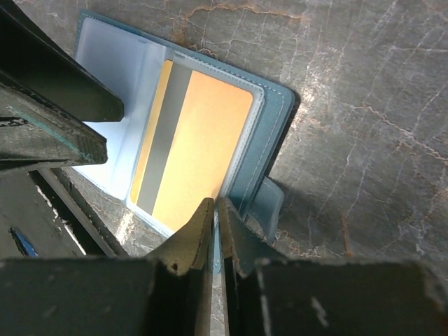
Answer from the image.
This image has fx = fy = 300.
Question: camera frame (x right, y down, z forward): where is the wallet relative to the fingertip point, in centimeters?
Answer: (-1.2, -3.2, 0.6)

